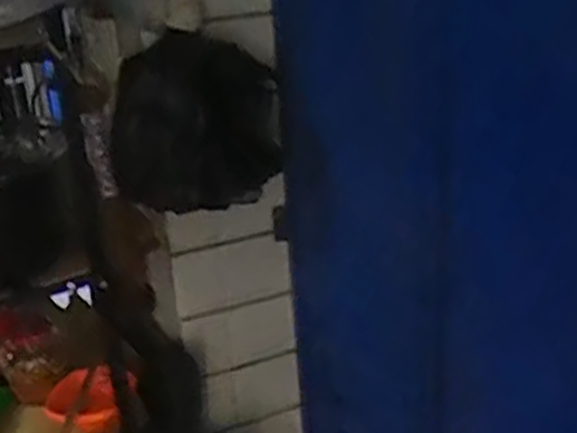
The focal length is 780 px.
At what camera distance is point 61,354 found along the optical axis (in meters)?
1.22

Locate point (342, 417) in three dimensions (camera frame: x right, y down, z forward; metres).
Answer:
(0.080, 0.302, 1.175)

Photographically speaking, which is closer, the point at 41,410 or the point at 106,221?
the point at 106,221

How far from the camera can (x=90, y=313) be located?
1.22 metres

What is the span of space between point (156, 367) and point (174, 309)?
11.2cm

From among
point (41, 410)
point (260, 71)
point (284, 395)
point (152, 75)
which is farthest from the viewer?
point (284, 395)

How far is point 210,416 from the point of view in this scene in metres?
1.23

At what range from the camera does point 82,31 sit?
1.23m

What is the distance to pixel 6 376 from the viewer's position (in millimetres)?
1229

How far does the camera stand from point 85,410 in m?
1.14

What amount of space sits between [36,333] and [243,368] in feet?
1.07

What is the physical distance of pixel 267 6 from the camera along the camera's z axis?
1073mm

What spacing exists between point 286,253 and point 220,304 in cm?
12.8

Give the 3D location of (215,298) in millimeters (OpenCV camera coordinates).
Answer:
(-110, 124, 1192)

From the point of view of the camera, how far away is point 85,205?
3.249 feet

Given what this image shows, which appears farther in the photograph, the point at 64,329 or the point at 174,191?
the point at 64,329

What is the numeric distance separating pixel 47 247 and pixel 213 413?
14.16 inches

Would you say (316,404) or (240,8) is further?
(316,404)

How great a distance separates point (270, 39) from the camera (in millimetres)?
1088

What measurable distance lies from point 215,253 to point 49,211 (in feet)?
0.80

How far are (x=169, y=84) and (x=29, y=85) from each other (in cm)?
18.3

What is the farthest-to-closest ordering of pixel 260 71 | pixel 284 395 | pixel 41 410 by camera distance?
pixel 284 395
pixel 41 410
pixel 260 71

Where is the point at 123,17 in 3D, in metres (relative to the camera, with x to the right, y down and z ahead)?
(-0.228, -0.275, 1.088)
